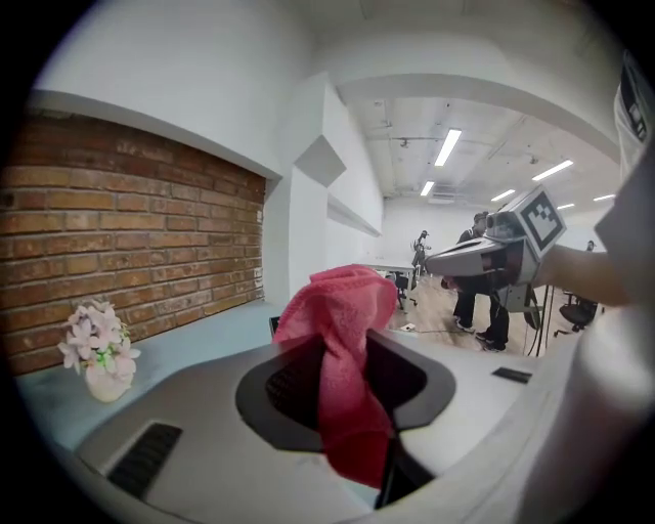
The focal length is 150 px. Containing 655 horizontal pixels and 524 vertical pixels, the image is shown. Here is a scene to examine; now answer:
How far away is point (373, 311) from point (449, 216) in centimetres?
586.9

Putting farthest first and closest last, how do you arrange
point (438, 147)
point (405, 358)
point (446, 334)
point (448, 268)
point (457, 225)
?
point (457, 225)
point (438, 147)
point (446, 334)
point (448, 268)
point (405, 358)

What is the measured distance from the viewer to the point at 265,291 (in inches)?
32.55

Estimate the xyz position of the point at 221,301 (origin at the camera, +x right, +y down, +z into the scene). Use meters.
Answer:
(-0.510, 0.195, 0.584)

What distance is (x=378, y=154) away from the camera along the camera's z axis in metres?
2.82

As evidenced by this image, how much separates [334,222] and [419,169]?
3.27 m

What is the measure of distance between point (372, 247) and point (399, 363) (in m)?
4.05

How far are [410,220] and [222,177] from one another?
5278mm

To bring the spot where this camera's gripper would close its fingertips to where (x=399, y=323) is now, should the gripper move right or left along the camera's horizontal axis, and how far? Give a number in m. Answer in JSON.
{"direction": "right", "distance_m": 0.846}

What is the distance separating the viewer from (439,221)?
4486 mm

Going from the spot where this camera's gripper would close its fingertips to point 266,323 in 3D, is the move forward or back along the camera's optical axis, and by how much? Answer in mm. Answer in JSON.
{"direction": "forward", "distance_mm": 443}

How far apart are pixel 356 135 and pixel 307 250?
6.621ft

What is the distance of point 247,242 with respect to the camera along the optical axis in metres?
0.71

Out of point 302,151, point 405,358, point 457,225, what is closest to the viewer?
point 405,358

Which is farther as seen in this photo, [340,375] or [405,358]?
[340,375]

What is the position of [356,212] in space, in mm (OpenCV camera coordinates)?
(273, -599, 1965)

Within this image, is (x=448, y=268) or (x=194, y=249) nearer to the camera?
(x=448, y=268)

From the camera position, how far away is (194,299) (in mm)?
470

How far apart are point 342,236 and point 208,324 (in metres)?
1.74

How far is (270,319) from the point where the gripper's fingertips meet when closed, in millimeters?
364

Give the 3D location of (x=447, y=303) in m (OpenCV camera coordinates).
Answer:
(2.149, 0.878, 2.524)

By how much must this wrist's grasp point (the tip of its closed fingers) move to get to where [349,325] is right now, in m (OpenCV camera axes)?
(0.001, -0.007, -0.011)

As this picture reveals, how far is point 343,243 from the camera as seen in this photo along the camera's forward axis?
2.05 metres

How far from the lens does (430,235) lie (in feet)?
15.06

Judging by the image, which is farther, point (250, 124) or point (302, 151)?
point (302, 151)

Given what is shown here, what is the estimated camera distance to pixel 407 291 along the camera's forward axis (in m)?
2.29

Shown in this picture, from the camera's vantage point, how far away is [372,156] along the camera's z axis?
2903 millimetres
